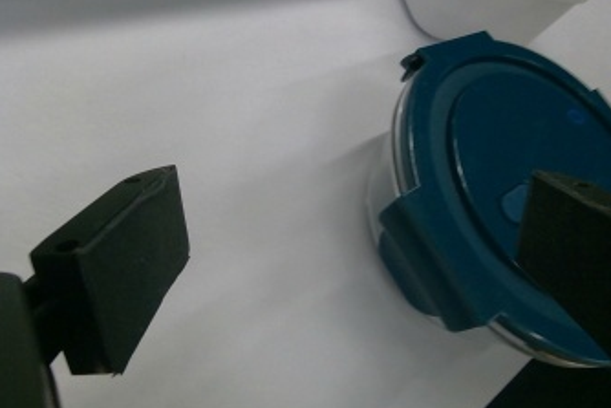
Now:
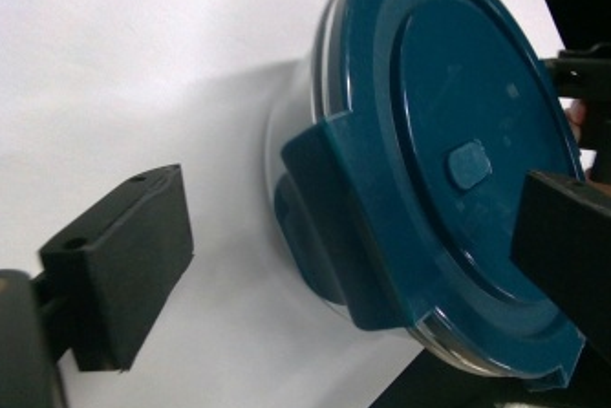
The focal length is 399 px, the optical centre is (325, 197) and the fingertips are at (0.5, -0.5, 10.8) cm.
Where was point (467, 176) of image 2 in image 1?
[519, 212]
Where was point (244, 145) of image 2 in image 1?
[352, 208]
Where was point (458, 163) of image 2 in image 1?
[510, 203]
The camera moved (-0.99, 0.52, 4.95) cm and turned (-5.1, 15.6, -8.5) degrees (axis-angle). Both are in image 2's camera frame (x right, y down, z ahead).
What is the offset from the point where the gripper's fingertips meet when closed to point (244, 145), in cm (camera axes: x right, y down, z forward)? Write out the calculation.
Match in image 1: (352, 208)
Lens distortion: small
Corrected for the turn = (352, 208) rotated by (5.1, -15.6, 8.5) degrees = (243, 168)
Parallax in y = 168 - 145 = 23 px
Pixels from centre = 168 - 197 = -29 px
Depth = (focal length * move down - pixels from centre * move ahead) / parallax = (399 * 0.52 - (-29) * 4.95) / 23 = (207.48 - (-143.55)) / 23 = 351.03 / 23 = 15.3 cm
Right of the camera = (x - centre x) * depth / focal length = (244 - 325) * 15.3 / 399 = -3.1 cm
Down from the camera = (y - centre y) * depth / focal length = (145 - 197) * 15.3 / 399 = -2.0 cm
Offset = (right, down, depth) - fingertips = (-3.1, -2.0, 15.3) - (0.5, -0.5, 10.8) = (-3.6, -1.5, 4.5) cm
Would the fingertips close on that exact spot? no
